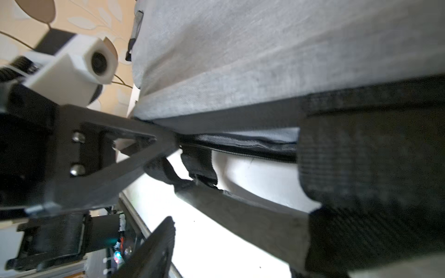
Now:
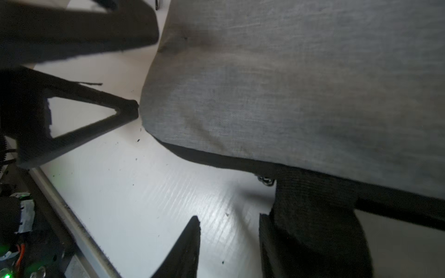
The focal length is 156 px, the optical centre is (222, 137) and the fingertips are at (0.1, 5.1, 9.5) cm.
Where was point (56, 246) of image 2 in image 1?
[134, 234]
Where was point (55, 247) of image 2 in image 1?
[134, 235]
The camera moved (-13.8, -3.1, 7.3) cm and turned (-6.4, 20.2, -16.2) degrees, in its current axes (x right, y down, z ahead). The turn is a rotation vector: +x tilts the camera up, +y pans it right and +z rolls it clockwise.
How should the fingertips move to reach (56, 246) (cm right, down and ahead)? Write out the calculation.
Same point in image 1: (134, 234)
Lens distortion: small, but non-square pixels can throw off triangulation
Depth by eye ≈ 17.4 cm
Right of the camera ≈ -18.6 cm
Down from the camera ≈ 11.3 cm
Offset = (right, down, depth) - fingertips = (-18.6, 11.3, 17.4) - (0.1, 5.1, 9.5) = (-18.7, 6.2, 7.9) cm
Between the fingers? no
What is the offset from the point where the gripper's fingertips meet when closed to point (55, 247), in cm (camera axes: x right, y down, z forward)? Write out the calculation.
Same point in image 1: (134, 235)
Lens distortion: small, but non-square pixels can throw off triangulation
Depth by eye ≈ 17.3 cm
Right of the camera ≈ -18.5 cm
Down from the camera ≈ 11.4 cm
Offset = (right, down, depth) - fingertips = (-18.5, 11.4, 17.3) - (0.1, 5.1, 9.5) = (-18.6, 6.3, 7.8) cm
Between the fingers? no
